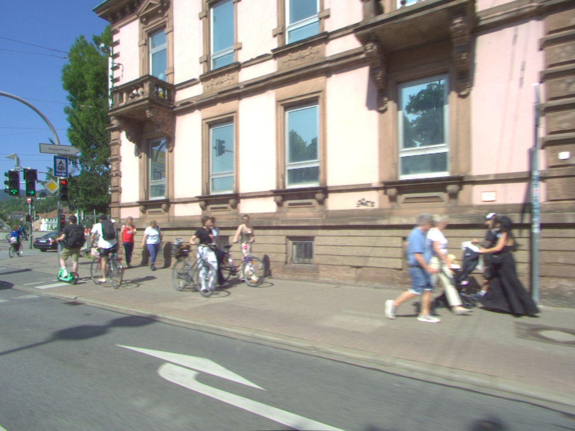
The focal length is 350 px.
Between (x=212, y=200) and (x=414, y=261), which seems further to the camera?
(x=212, y=200)

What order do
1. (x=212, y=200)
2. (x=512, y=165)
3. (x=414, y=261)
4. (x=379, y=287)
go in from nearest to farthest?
1. (x=414, y=261)
2. (x=512, y=165)
3. (x=379, y=287)
4. (x=212, y=200)

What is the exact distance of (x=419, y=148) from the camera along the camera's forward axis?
27.0ft

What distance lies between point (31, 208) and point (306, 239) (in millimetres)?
29000

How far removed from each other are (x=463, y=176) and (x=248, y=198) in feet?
19.7

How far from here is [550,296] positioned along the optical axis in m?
6.65

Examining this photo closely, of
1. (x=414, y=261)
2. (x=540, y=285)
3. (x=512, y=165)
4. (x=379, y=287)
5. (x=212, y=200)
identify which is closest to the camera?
(x=414, y=261)

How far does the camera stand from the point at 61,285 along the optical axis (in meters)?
9.37

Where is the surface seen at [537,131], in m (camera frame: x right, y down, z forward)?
(4.50, -1.46, 6.35)

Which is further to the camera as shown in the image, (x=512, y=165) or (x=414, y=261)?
(x=512, y=165)

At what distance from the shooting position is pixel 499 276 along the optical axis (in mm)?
6008

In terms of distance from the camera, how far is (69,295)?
7976 mm

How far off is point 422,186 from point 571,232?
2833mm

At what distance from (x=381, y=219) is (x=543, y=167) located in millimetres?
3300

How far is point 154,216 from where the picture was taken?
43.7ft

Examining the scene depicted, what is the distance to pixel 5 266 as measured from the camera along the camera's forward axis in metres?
13.8

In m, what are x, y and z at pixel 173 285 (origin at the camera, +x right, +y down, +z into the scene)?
(-2.70, 1.60, 8.39)

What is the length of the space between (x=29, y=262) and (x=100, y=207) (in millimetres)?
5052

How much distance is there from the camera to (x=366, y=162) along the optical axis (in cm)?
881

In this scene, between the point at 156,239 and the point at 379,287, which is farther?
the point at 156,239

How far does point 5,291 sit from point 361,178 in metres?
9.10

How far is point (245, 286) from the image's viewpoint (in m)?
8.67

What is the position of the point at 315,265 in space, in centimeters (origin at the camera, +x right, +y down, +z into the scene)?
(75, 130, 955)
